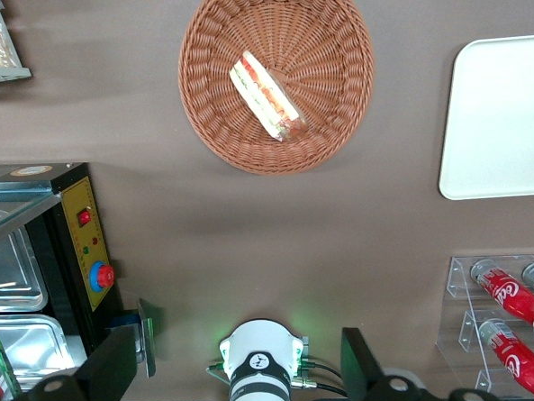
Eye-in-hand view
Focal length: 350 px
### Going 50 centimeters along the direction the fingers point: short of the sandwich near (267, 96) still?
no

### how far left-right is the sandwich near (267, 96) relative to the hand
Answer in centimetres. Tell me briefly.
Close to 1.4 centimeters to the right.

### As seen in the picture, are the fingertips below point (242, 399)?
No.

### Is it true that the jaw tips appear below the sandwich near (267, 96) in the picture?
Yes.

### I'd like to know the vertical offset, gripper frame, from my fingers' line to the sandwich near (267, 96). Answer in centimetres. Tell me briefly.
Roughly 17.1 centimeters up.

